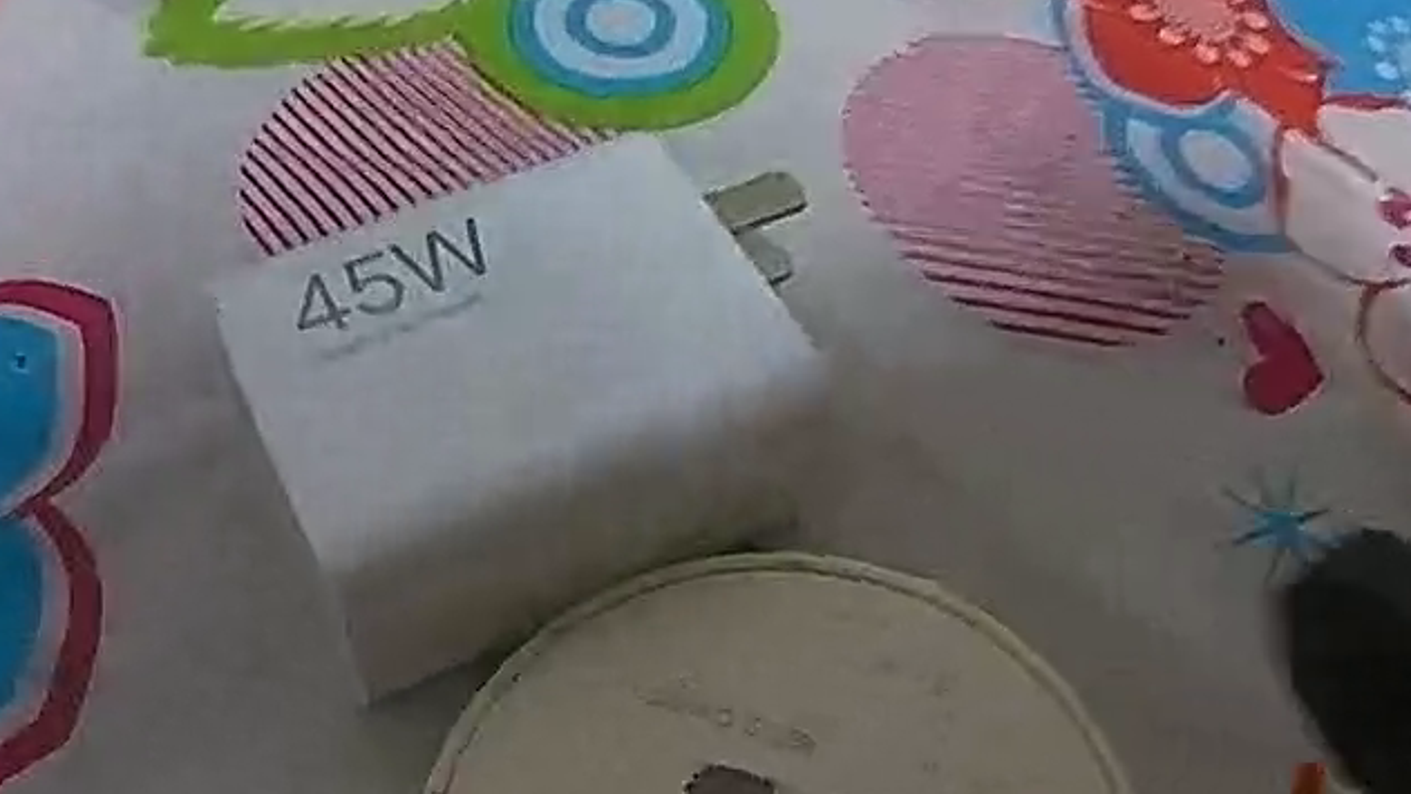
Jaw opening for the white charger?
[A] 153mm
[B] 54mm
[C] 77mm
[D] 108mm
B
